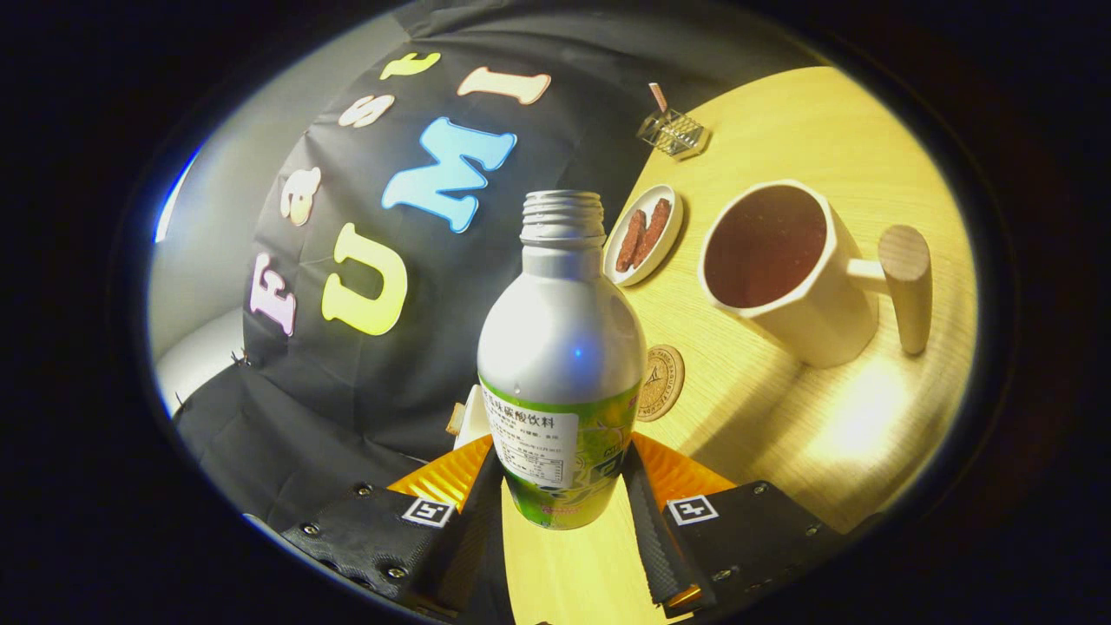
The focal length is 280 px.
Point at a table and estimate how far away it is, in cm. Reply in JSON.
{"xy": [780, 417], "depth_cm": 15.2}
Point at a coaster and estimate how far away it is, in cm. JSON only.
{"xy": [661, 382], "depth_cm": 29.7}
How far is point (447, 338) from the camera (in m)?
0.713
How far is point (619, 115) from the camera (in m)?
0.606
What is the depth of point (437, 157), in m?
0.580
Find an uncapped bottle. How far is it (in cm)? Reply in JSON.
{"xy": [561, 347], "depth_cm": 8.2}
